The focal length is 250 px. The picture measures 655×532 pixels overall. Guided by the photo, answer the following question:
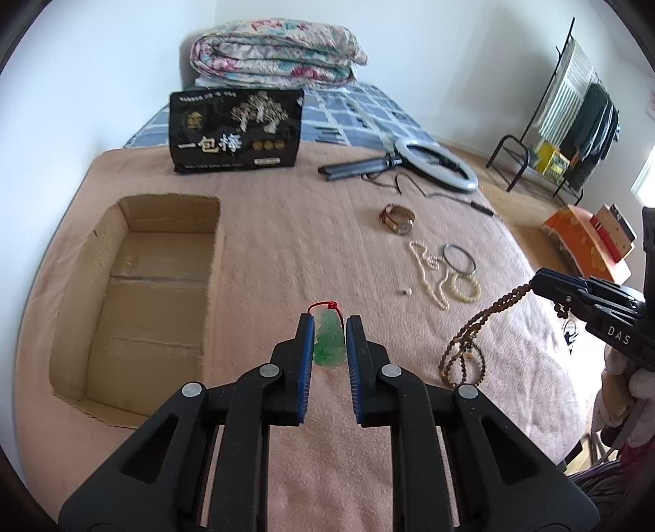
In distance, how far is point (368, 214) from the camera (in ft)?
1.354

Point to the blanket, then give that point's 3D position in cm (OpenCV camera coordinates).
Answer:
[287,229], at (-5.8, -4.1, 35.4)

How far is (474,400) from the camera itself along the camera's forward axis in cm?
5.5

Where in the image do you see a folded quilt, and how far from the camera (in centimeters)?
(278,55), 76.6 centimeters

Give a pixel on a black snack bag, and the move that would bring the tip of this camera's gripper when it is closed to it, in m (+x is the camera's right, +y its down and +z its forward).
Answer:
(238, 131), offset (-0.153, -0.251, 0.241)

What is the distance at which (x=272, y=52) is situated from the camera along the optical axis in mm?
746

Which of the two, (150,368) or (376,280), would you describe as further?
(376,280)

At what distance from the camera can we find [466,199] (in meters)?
0.534

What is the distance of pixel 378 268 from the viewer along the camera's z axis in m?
0.343

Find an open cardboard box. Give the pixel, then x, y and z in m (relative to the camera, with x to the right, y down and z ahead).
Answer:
(135, 282), at (-0.235, 0.030, 0.242)

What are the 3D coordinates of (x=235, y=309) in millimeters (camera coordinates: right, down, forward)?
(-103, 56, 264)

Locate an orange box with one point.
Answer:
[586, 246]

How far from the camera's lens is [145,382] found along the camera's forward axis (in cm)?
18.1

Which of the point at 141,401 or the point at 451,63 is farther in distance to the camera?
the point at 451,63

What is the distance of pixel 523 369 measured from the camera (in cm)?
27.7

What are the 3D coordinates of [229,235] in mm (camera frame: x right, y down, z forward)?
(-135, -32, 325)

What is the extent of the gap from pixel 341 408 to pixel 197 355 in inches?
5.99

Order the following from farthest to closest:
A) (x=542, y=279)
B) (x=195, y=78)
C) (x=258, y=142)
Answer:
(x=195, y=78) → (x=258, y=142) → (x=542, y=279)

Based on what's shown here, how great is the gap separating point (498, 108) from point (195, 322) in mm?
2336

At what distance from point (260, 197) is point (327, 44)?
32.55 inches

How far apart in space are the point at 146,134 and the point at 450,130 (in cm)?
196.7

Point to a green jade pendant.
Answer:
(328,342)

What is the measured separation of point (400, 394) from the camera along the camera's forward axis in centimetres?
6.6
